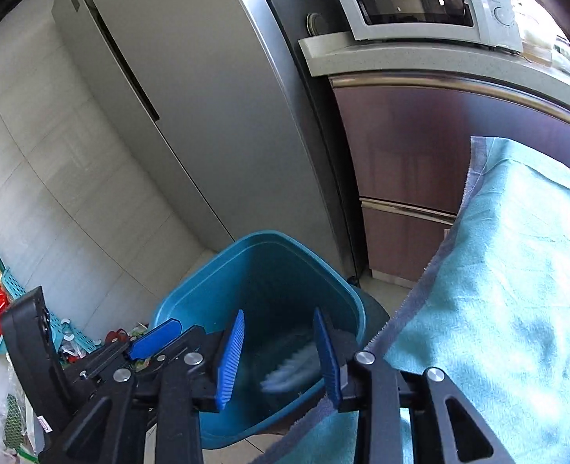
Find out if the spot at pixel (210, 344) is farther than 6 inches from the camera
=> No
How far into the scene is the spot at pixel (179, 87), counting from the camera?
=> Approximately 489 millimeters.
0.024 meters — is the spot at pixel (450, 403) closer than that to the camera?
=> No
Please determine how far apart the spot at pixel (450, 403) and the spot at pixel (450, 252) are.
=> Roughly 107 millimeters.
